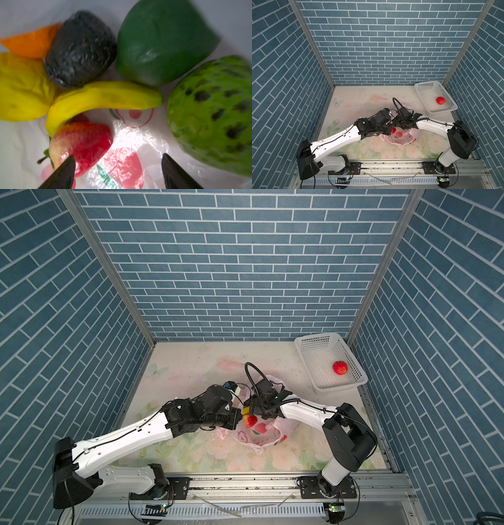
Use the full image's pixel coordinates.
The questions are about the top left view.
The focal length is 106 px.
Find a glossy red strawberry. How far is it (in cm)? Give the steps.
Position in the image: (82, 140)
Edge pixels: (60, 128), (97, 161)
Span in pixels = √((97 − 60)² + (161 − 128)²) = 50 px
True span ≈ 5.5 cm
Depth = focal length × true span ÷ span in pixels = 106 × 5.5 ÷ 50 = 11.7 cm
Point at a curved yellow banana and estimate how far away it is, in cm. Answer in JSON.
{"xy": [101, 98], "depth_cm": 10.5}
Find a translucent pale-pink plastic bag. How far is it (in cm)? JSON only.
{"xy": [127, 135], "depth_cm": 14.3}
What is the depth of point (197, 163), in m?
0.125
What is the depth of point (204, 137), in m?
0.063
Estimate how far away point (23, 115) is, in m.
0.111
